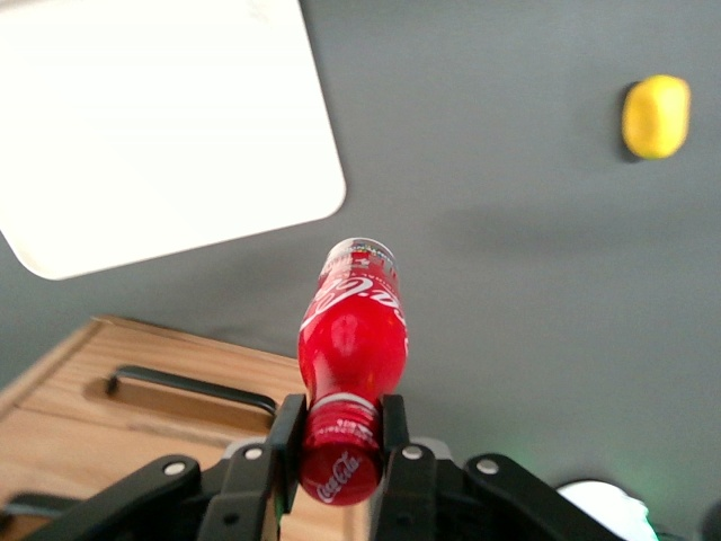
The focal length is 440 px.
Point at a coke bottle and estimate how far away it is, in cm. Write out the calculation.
Position in the image: (353, 337)
Edge pixels: (300, 371), (402, 371)
Size in the image = 402 - 300 = 102 px
Actual size: about 4.5 cm
Distance from the camera = focal length * actual size / size in the image = 440 * 4.5 / 102 = 19.4 cm
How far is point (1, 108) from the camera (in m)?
0.430
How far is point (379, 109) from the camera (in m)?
0.446
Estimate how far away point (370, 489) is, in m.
0.133
